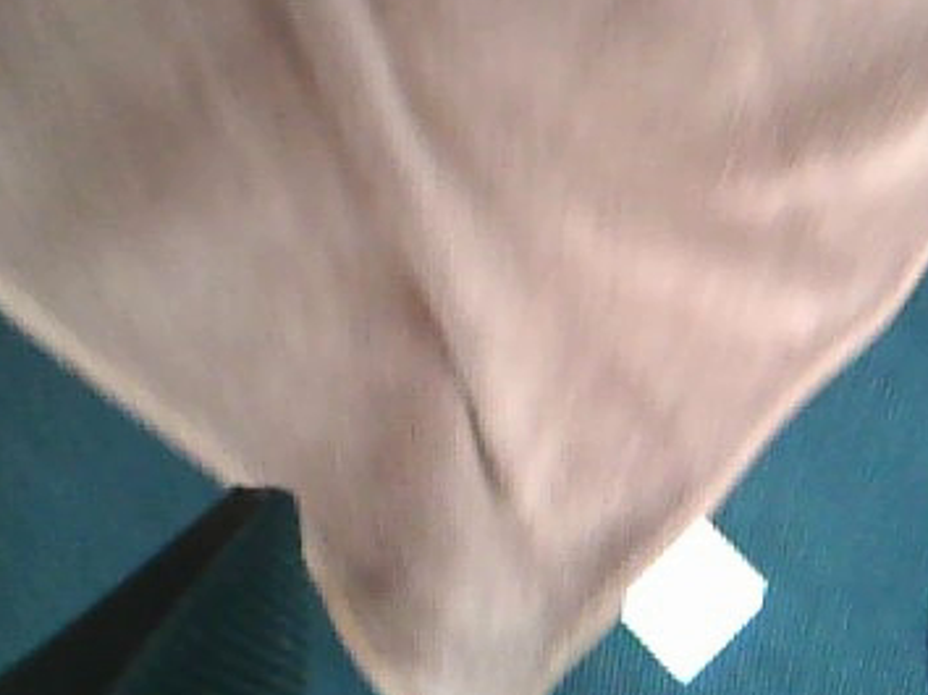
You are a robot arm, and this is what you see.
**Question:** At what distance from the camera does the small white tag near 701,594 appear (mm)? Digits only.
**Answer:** 311

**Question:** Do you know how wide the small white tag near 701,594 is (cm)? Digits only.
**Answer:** 3.1

